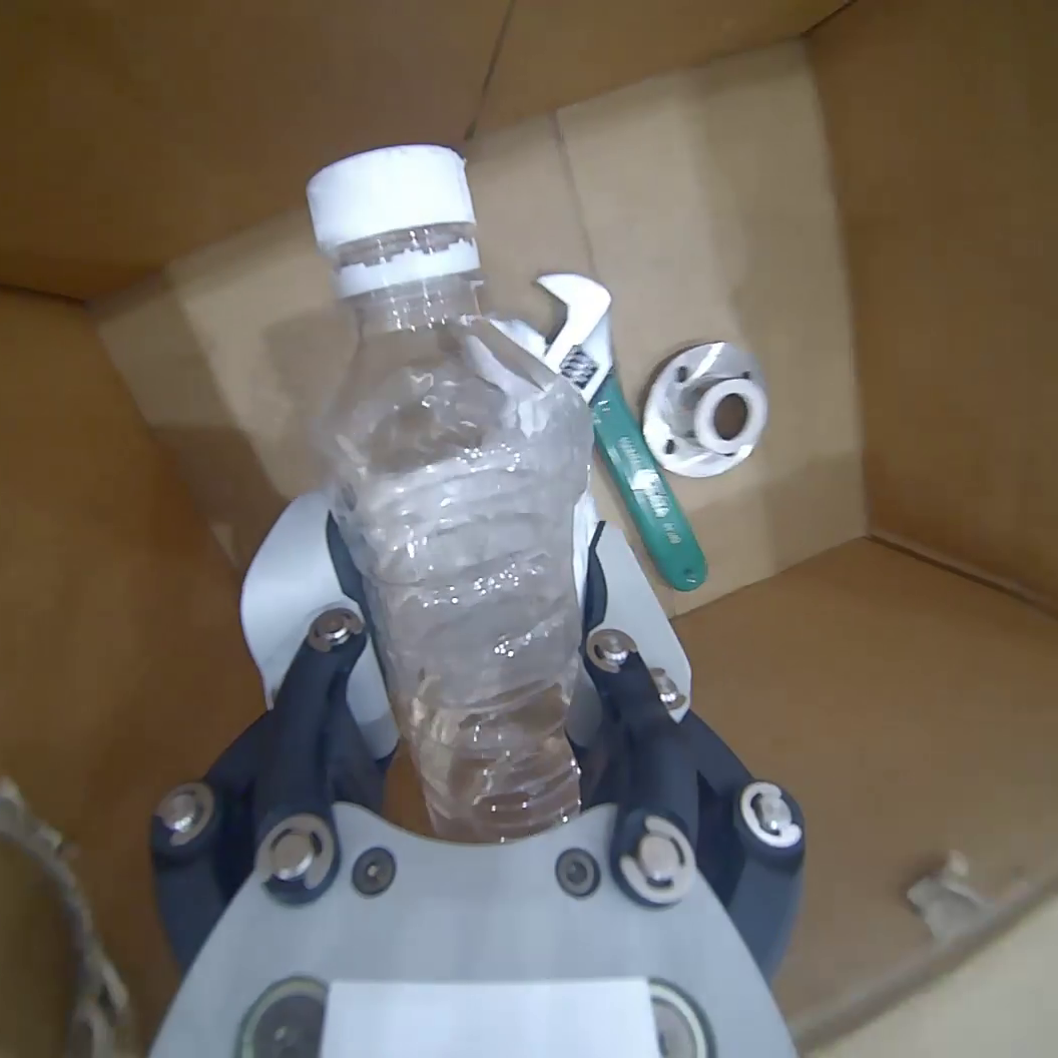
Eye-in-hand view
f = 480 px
How wide should I open the fingers to get around the white round flange?
5.2cm
I'm trying to figure out if the white cap or the green-handled adjustable wrench is closer to the camera. Which?
the white cap
